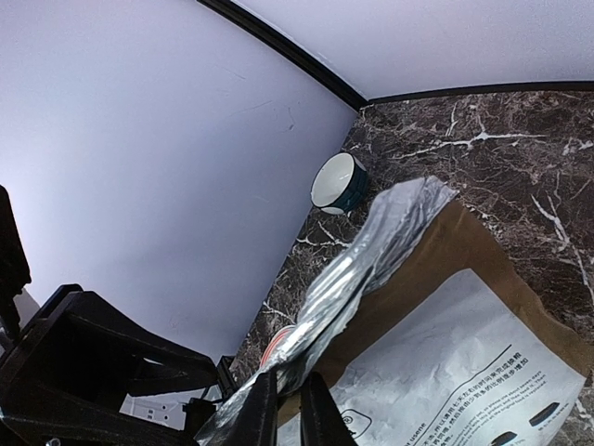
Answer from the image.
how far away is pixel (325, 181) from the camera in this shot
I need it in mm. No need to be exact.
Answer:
584 mm.
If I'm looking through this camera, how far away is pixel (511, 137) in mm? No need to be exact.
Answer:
353 mm.
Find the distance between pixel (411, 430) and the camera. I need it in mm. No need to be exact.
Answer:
113 mm.
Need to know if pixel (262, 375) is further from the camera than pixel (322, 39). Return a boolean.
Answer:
False
